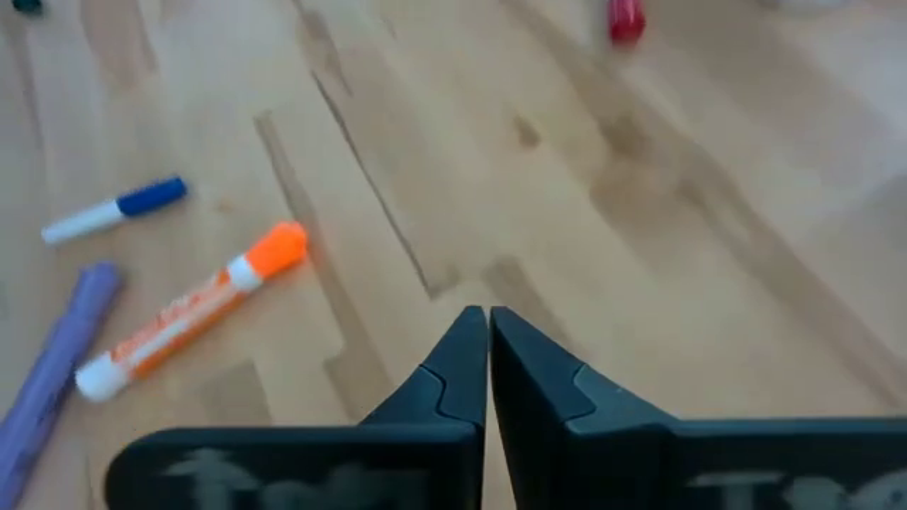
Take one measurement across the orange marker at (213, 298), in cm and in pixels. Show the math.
Actual size ≈ 12.5 cm
Edges: (81, 393), (306, 232)
Apparent size = √((306 − 81)² + (393 − 232)²) = 277 px
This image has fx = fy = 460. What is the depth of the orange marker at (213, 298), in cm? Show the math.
Depth = focal length × actual size / apparent size = 460 × 12.5 / 277 = 20.8 cm
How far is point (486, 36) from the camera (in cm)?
26.6
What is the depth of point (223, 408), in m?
0.212
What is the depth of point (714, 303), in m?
0.193
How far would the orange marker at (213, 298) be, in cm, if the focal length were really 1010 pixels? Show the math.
Depth = focal length × actual size / apparent size = 1010 × 12.5 / 277 = 45.6 cm
